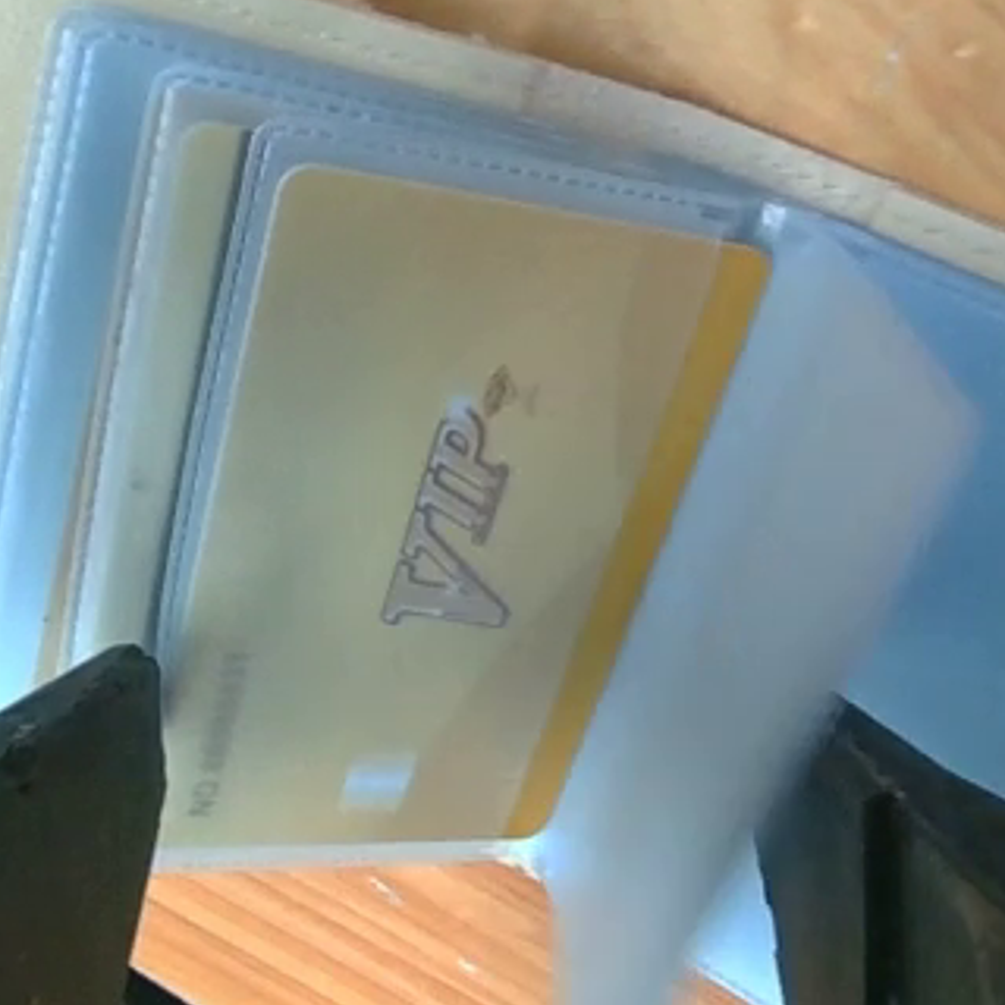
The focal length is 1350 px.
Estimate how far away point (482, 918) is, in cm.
19.7
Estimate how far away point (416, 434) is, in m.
0.138
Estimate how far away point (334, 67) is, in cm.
12.8
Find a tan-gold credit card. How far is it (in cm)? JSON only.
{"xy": [488, 340], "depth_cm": 13.5}
